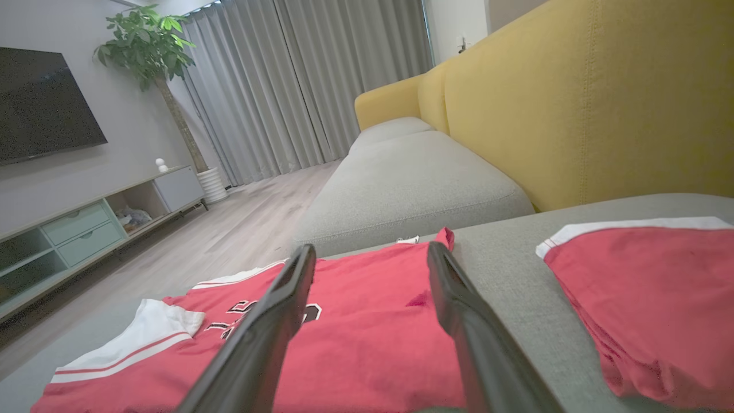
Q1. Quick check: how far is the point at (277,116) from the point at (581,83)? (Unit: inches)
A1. 143.9 inches

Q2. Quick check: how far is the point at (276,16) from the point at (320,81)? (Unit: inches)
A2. 32.3 inches

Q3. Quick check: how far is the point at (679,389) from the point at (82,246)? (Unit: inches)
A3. 100.1 inches

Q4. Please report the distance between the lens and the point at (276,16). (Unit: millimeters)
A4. 3115 millimeters

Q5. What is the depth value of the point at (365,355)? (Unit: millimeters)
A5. 209 millimeters

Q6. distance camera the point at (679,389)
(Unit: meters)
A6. 0.128 meters

